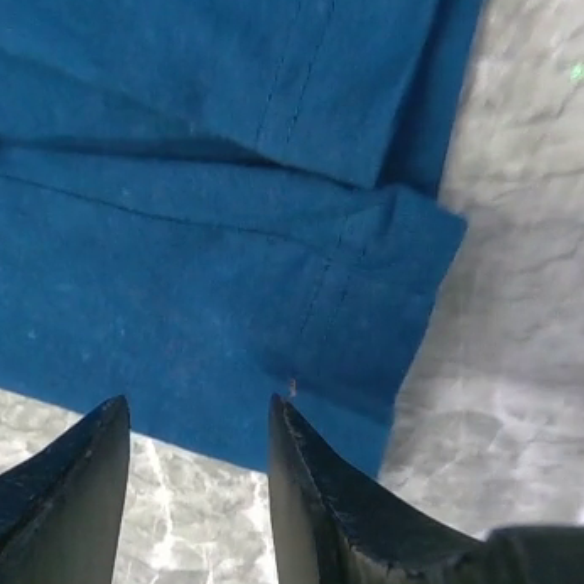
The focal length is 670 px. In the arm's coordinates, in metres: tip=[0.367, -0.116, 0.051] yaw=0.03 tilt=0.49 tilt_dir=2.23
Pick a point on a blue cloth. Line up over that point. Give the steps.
Blue cloth: pixel (68, 167)
Where the gripper would land: (237, 345)
Gap right in the picture: about -0.046 m
Gap up in the picture: about 0.044 m
Picture right, in the arm's axes = (cos(yaw), sin(yaw)) = (cos(0.03), sin(0.03)) = (1.000, 0.030)
Picture up, in the arm's axes = (-sin(yaw), cos(yaw)) = (-0.030, 1.000)
Move = gap right * picture right + gap up * picture up = -0.046 * (1.000, 0.030) + 0.044 * (-0.030, 1.000) = (-0.047, 0.043) m
New position = tip + move = (0.367, -0.116) + (-0.047, 0.043) = (0.320, -0.073) m
Length of the move = sqrt((-0.047)^2 + 0.043^2) = 0.064 m
Lined up to begin with (within 0.02 m)? 0.064 >= 0.02, so no
